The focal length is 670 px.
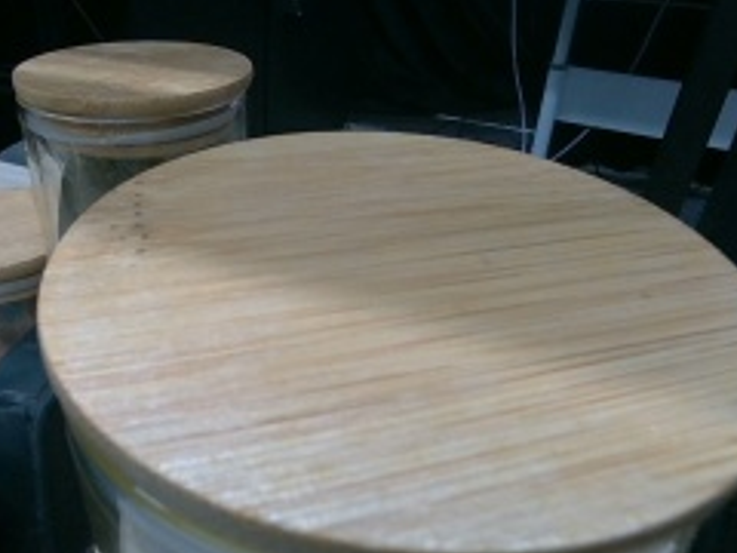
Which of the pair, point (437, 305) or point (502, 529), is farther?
point (437, 305)

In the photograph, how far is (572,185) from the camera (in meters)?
0.11

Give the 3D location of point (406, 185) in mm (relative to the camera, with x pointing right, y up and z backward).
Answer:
(5, 14, -101)

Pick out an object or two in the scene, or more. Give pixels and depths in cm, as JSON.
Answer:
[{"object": "tall jar", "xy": [130, 90], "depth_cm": 16.6}, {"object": "lid", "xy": [413, 330], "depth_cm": 7.3}]

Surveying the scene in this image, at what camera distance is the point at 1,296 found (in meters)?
0.21

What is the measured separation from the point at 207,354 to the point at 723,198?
0.240 feet

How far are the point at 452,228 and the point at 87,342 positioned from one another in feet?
0.16

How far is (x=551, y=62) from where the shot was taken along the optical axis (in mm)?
1893

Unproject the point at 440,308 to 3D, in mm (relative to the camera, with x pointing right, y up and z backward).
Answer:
(8, -4, -77)

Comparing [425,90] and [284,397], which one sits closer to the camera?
[284,397]

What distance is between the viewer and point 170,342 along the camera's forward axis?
0.07 m

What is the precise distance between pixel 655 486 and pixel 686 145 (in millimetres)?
147

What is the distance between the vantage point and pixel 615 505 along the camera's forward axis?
0.189ft

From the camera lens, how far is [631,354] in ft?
0.24

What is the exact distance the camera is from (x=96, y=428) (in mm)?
58

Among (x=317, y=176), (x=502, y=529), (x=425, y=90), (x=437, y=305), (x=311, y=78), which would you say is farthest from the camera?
(x=425, y=90)

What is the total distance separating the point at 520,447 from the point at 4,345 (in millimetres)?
220

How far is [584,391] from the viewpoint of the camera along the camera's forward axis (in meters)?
0.07
